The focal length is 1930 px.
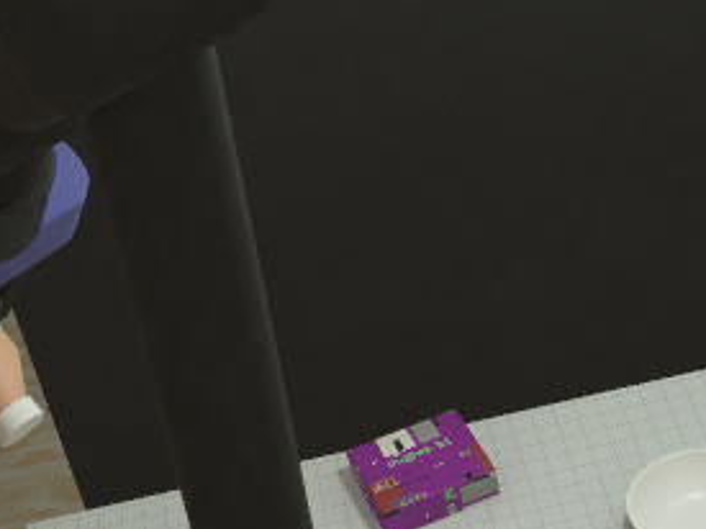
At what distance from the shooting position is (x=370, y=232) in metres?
1.72

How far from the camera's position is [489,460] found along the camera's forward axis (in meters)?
1.41

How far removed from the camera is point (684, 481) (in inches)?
54.28

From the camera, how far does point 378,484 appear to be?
4.628 ft

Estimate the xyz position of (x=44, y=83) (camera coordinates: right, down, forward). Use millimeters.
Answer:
(-104, -61, 652)

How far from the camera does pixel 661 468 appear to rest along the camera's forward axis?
54.11 inches

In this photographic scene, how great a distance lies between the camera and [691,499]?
1.38 metres

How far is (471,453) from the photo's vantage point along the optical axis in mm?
1419

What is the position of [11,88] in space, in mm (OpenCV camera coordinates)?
(-133, -68, 752)

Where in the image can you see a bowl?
(702,504)

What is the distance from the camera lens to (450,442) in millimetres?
1432
